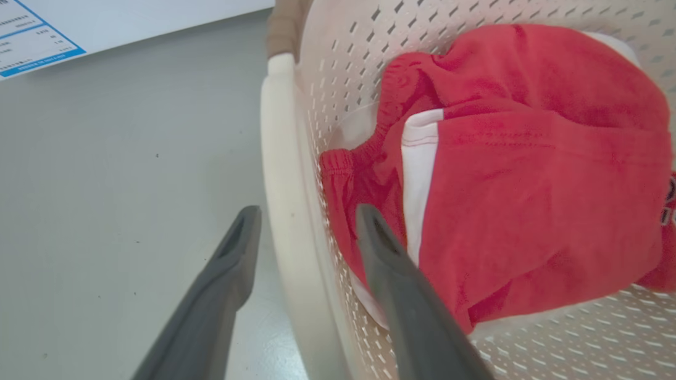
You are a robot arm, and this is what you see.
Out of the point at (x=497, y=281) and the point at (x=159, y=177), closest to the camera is the point at (x=497, y=281).
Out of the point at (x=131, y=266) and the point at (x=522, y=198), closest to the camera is the point at (x=522, y=198).
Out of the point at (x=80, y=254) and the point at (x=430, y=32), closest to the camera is the point at (x=430, y=32).
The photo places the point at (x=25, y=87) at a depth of 8.9 inches.
